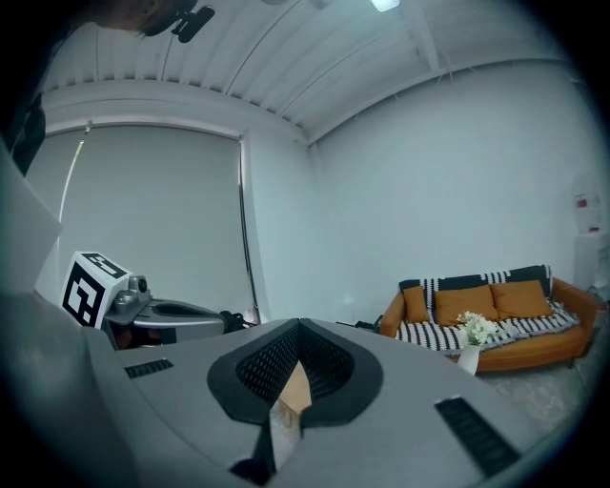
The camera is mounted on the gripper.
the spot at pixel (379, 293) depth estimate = 1444 mm
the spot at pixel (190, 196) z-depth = 1006 mm
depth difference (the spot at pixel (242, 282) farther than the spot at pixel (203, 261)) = 218 mm
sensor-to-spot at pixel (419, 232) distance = 1131 mm
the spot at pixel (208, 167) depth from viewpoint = 1103 mm
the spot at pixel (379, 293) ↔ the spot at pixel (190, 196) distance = 2094 mm
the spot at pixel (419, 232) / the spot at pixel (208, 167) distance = 2088 mm
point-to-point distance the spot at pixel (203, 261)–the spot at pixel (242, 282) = 403 mm
